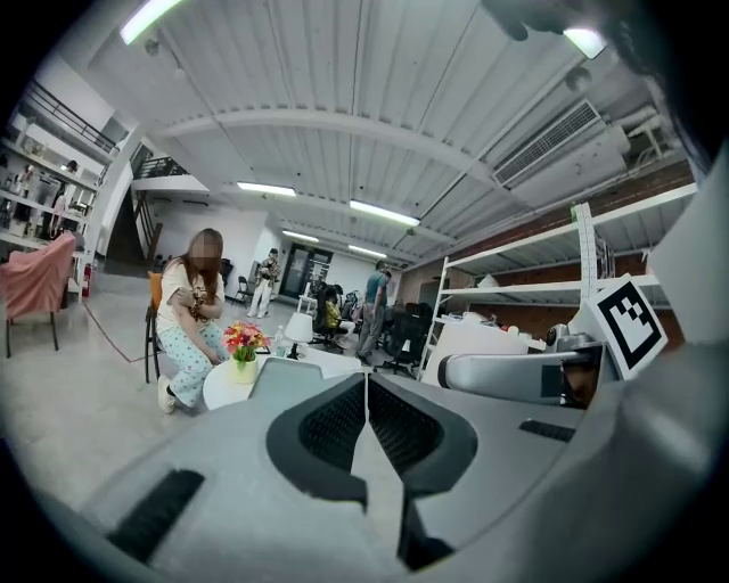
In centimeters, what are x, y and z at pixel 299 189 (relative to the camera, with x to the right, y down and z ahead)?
(-136.0, -205.7, 310.0)

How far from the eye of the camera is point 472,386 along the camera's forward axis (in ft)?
0.280

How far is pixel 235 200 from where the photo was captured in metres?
3.745

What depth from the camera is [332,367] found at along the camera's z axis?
1.327 m

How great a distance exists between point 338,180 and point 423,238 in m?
2.476

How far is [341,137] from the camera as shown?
5.539 ft

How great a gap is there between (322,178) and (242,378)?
311.6cm

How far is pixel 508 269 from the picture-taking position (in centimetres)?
185.0

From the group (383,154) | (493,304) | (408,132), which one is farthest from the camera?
(493,304)

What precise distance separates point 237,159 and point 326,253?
3448mm

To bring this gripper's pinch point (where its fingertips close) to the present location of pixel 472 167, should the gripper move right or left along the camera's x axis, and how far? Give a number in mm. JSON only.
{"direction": "right", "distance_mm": 1151}

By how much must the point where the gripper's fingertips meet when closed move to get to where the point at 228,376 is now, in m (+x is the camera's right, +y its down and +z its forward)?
(-0.446, 0.225, 0.319)

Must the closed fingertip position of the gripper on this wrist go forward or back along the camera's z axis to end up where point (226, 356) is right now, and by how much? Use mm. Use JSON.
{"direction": "forward", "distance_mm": 751}

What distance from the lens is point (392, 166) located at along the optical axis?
2.052 metres

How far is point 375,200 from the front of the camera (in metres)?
3.015

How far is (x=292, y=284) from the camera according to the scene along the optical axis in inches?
202.29

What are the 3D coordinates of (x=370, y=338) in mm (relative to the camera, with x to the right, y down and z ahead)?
(85, 784, 2678)

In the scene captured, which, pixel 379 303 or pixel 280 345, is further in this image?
pixel 379 303

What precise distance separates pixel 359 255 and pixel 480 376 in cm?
529.1

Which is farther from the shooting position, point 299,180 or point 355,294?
point 355,294

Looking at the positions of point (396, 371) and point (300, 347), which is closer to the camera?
point (300, 347)

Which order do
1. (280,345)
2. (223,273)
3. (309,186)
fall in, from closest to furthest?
(280,345) < (309,186) < (223,273)

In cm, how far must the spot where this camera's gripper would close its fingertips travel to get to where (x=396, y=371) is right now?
292.9

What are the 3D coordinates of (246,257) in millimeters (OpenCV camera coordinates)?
(-3199, -860, 4053)

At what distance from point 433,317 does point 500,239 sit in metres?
1.614

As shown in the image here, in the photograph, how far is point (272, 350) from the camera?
47.66 inches

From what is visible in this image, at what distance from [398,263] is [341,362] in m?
4.674
